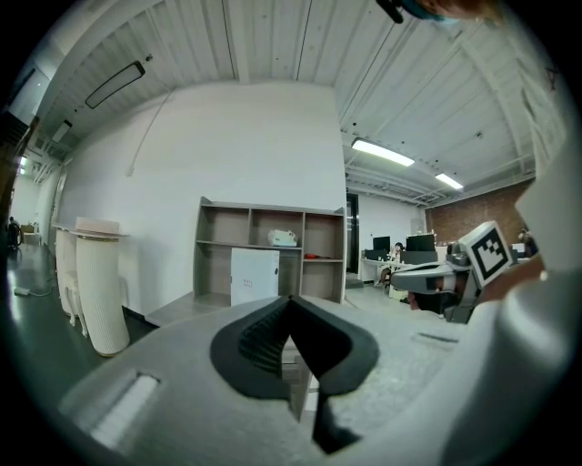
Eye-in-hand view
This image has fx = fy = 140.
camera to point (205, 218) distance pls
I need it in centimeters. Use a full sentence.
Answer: The estimated depth of point (205, 218) from the camera is 78.2 cm.
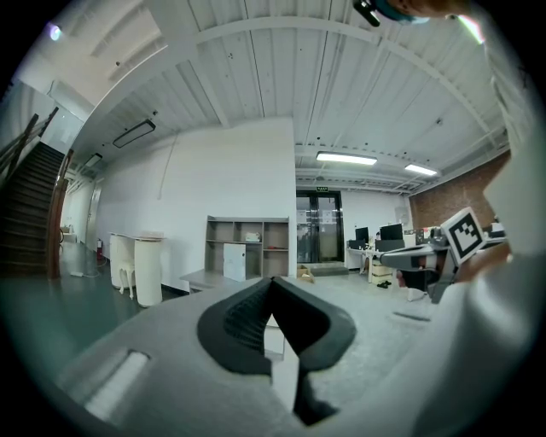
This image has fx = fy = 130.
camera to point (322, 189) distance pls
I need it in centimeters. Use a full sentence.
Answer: The estimated depth of point (322, 189) from the camera is 359.5 cm.
